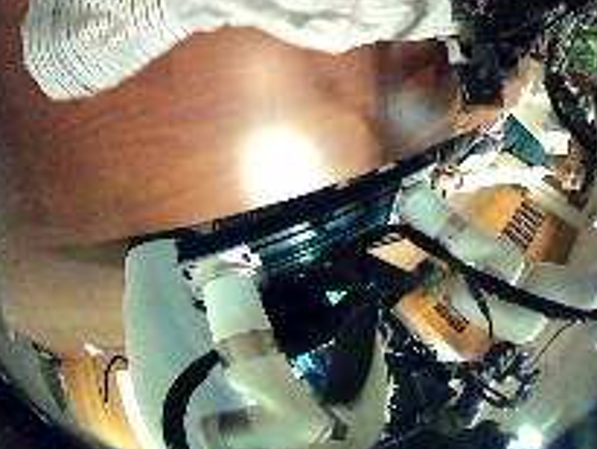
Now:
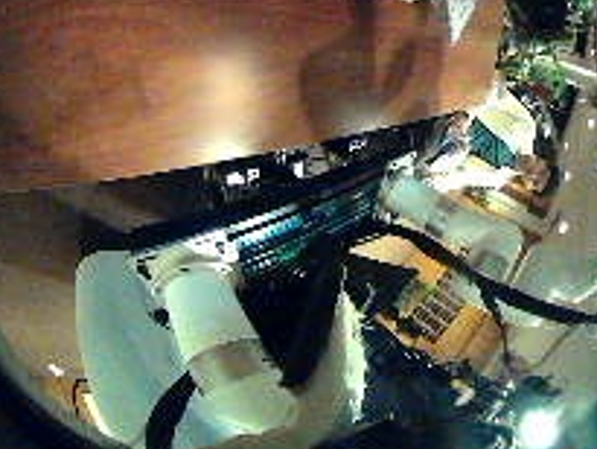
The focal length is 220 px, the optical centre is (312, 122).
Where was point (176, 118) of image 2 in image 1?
[202, 191]
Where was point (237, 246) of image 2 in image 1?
[261, 254]
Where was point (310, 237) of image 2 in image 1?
[328, 243]
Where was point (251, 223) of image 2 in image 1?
[276, 236]
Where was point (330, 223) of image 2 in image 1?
[348, 231]
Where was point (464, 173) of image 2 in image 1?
[496, 170]
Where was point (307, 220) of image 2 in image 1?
[325, 231]
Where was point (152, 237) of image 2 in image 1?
[194, 249]
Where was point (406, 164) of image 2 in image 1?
[424, 178]
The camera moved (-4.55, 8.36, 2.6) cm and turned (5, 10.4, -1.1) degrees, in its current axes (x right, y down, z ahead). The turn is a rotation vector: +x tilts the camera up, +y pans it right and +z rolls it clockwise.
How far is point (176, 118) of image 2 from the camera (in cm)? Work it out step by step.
In image 1: (202, 191)
Lens distortion: too large to triangulate
Depth ~ 14.1 cm
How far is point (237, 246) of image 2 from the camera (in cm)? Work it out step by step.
In image 1: (261, 254)
Lens distortion: too large to triangulate
Depth ~ 27.7 cm
